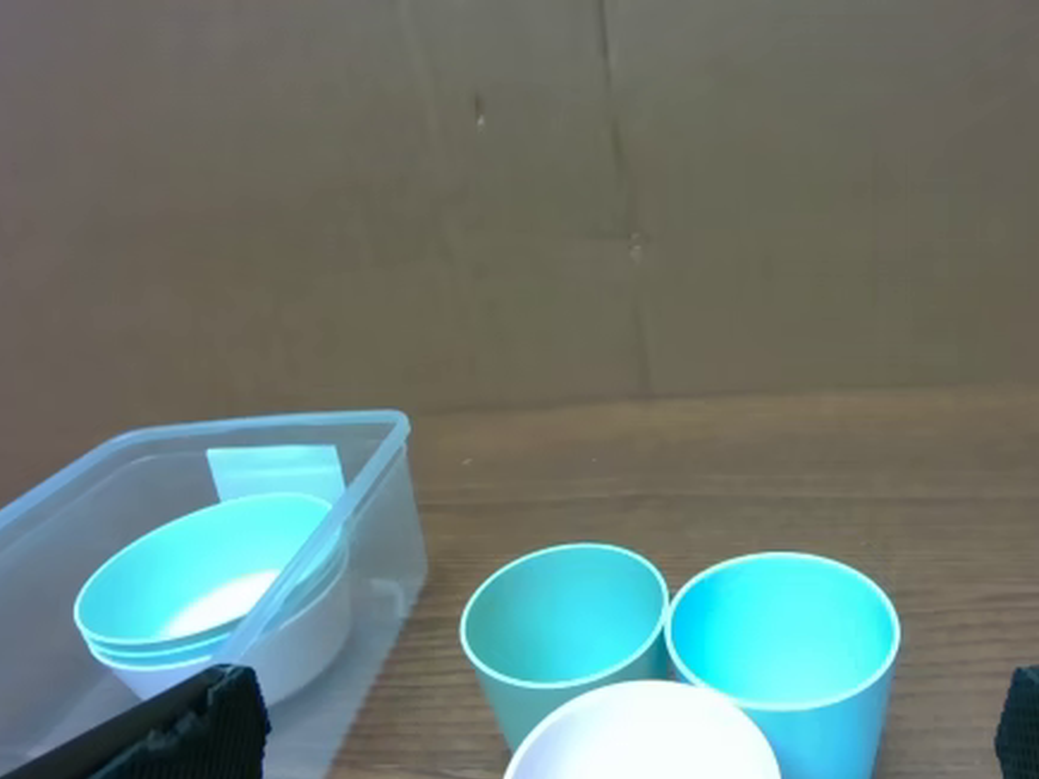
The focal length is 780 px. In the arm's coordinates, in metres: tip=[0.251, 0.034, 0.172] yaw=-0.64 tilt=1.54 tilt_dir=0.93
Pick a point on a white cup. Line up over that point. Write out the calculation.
White cup: at (641, 775)
Where the gripper would land: below the picture
Gap right in the picture: about -0.009 m
Gap up in the picture: about 0.086 m
Picture right, in the arm's axes = (cos(yaw), sin(yaw)) = (cos(-0.64), sin(-0.64)) = (0.802, -0.597)
Picture up, in the arm's axes = (-sin(yaw), cos(yaw)) = (0.597, 0.802)
Move = gap right * picture right + gap up * picture up = -0.009 * (0.802, -0.597) + 0.086 * (0.597, 0.802) = (0.044, 0.074) m
New position = tip + move = (0.251, 0.034) + (0.044, 0.074) = (0.295, 0.108) m
Length of the move = sqrt(0.044^2 + 0.074^2) = 0.086 m
Lined up already (within 0.02 m)? 0.086 >= 0.02, so no
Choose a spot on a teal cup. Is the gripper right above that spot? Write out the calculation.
Teal cup: at (784, 620)
Where the gripper would land: below the picture
Gap right in the picture: about 0.045 m
Gap up in the picture: about 0.162 m
Picture right, in the arm's axes = (cos(yaw), sin(yaw)) = (cos(-0.64), sin(-0.64)) = (0.802, -0.597)
Picture up, in the arm's axes = (-sin(yaw), cos(yaw)) = (0.597, 0.802)
Move = gap right * picture right + gap up * picture up = 0.045 * (0.802, -0.597) + 0.162 * (0.597, 0.802) = (0.133, 0.103) m
New position = tip + move = (0.251, 0.034) + (0.133, 0.103) = (0.384, 0.137) m
Length of the move = sqrt(0.133^2 + 0.103^2) = 0.168 m
Lined up (within 0.02 m)? 0.168 >= 0.02, so no
